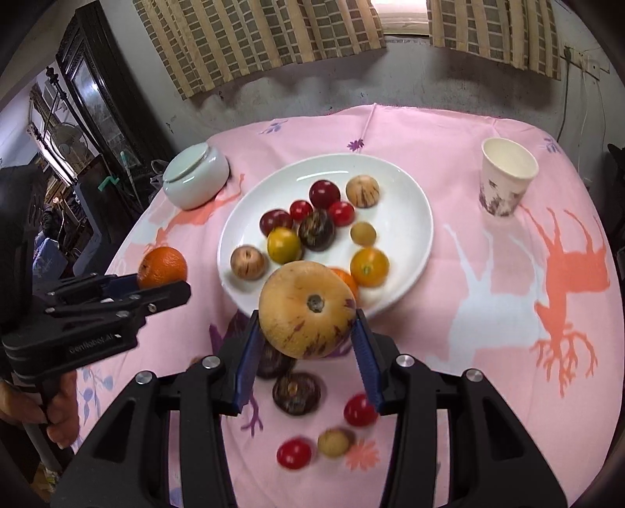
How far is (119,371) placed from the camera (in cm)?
26.1

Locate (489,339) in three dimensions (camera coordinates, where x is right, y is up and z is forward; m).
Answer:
(0.168, -0.078, 0.168)

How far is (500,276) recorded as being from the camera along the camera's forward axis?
0.192 metres

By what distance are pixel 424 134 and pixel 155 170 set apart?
4.249ft

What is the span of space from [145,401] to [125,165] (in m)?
1.701

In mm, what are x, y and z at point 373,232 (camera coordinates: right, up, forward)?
(68, 25, 250)

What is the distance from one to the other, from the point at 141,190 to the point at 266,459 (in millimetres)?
1661

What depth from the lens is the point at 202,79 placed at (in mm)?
715

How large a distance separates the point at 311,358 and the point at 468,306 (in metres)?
0.177

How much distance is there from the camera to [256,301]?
0.248 metres

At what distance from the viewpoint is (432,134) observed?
0.329 m

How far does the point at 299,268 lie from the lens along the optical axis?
0.370 ft

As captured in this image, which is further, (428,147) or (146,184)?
(146,184)

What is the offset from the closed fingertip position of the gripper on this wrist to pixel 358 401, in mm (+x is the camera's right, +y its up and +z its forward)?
(38, -81, 37)

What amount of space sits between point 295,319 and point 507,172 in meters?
0.237

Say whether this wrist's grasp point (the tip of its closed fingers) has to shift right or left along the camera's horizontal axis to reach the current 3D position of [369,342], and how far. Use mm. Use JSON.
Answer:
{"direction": "right", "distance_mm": 22}

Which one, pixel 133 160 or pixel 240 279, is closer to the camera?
pixel 240 279

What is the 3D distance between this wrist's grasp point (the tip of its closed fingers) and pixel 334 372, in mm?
106

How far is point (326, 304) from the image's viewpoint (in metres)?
0.105

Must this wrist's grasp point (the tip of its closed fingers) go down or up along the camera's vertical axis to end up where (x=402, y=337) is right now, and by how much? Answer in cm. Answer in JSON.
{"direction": "down", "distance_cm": 4.0}

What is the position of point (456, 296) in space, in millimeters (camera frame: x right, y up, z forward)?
(146, -40, 204)

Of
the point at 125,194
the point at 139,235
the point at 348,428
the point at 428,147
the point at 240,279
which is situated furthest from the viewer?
the point at 125,194

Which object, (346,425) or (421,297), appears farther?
(421,297)

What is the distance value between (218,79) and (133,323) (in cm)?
104.4

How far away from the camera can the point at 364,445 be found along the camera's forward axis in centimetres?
15.7

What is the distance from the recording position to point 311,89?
0.803 meters

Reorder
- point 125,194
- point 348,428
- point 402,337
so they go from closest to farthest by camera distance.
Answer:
point 348,428, point 402,337, point 125,194
